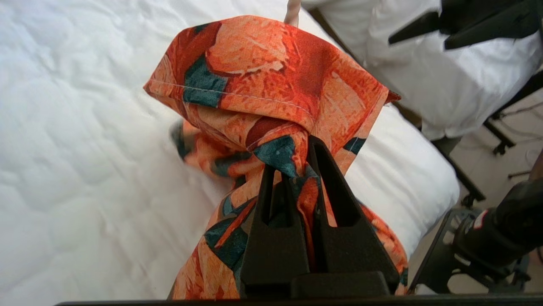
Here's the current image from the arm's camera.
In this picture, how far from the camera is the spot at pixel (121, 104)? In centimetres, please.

Looks like 45 centimetres.

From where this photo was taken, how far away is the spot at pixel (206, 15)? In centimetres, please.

About 59 centimetres from the camera.

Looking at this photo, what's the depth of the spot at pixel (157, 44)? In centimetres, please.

Looks like 53 centimetres.

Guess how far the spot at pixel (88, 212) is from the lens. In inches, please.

That's 14 inches.

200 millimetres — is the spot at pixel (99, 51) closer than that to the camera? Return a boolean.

false

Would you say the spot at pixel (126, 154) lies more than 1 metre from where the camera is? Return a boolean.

false

